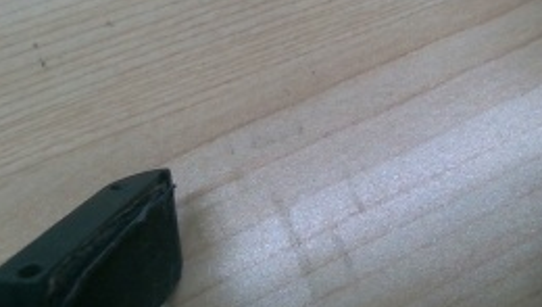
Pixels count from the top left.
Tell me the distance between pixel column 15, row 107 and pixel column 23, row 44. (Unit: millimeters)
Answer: 18
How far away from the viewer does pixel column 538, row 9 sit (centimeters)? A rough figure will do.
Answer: 11
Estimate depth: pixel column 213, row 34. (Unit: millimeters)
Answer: 122
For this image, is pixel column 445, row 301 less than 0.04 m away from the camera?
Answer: no
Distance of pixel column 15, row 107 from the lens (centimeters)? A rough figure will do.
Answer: 12
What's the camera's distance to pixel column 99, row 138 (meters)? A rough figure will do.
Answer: 0.12
